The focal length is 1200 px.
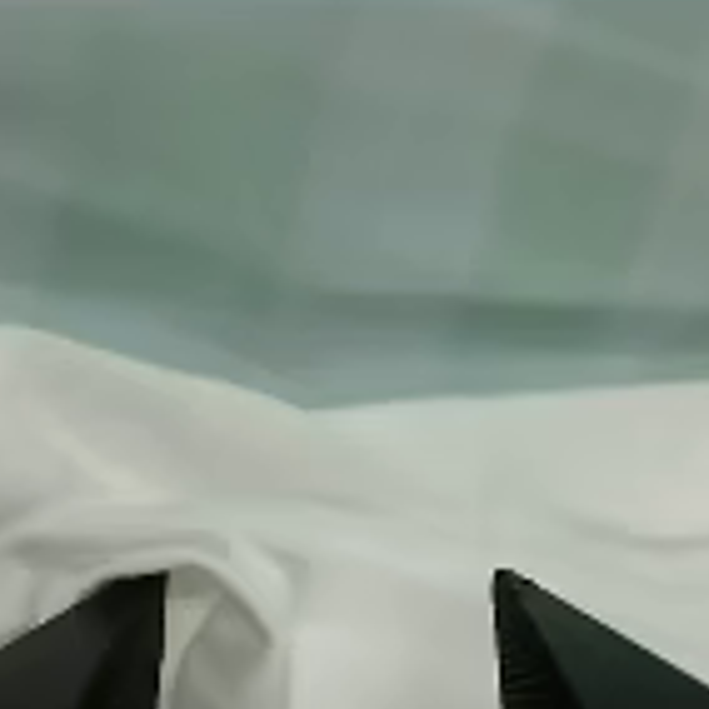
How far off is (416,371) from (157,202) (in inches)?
2.47

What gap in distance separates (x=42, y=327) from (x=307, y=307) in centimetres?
4.6

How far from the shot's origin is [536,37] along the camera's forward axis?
213 millimetres

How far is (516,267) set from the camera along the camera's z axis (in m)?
0.228

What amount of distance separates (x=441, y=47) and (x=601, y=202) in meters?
0.051

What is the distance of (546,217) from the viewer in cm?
22.8

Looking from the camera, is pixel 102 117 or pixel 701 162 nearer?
pixel 102 117

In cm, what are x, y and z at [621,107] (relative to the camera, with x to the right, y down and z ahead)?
(5.0, -4.6, 22.9)

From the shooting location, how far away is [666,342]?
0.848 feet

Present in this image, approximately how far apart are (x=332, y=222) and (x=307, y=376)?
1.08 inches

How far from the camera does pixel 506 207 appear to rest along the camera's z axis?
22.2 centimetres

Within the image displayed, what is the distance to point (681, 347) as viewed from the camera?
0.262 m

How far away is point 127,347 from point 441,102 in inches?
2.67

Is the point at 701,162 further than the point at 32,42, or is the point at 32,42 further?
the point at 701,162

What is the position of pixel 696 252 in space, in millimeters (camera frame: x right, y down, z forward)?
(72, -21, 254)

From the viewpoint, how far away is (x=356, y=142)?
0.656ft

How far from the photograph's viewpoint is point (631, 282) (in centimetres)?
24.6

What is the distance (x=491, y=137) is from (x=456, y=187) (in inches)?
0.43

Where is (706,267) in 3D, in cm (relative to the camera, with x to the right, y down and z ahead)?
(7.5, -1.9, 25.7)

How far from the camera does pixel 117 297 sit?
0.185 metres
